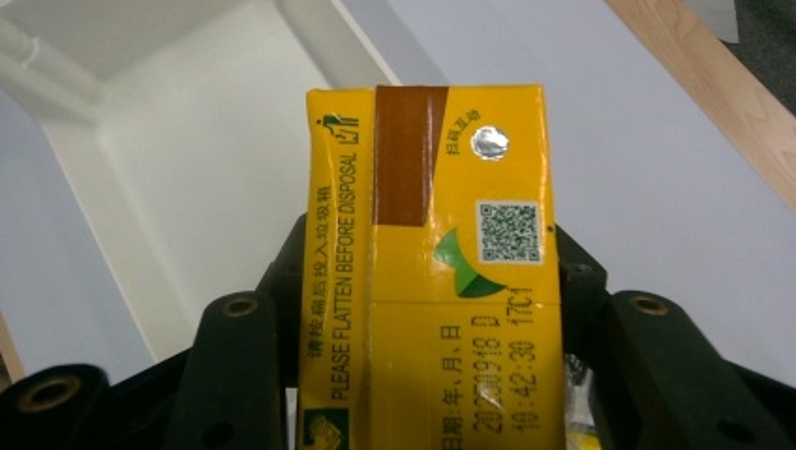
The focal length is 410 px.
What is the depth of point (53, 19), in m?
0.260
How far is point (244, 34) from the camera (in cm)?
31.8
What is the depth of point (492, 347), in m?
0.070
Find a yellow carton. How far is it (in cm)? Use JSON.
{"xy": [428, 372], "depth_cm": 6.9}
